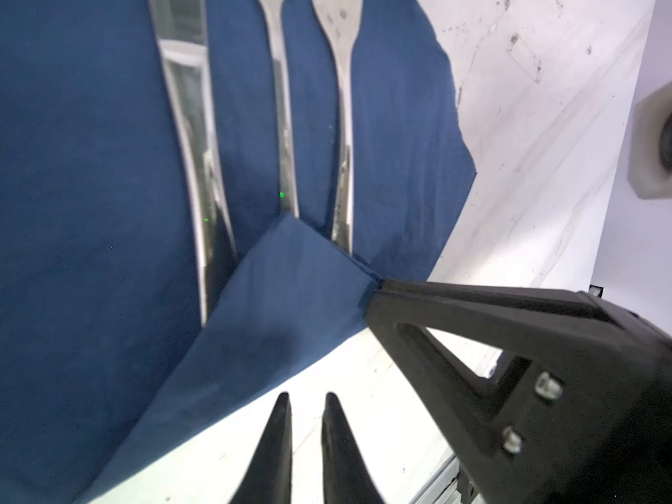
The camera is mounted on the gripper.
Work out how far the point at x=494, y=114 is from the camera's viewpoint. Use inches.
approximately 7.2 inches
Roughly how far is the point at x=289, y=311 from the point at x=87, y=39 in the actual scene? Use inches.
approximately 3.5 inches
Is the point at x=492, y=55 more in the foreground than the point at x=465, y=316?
no
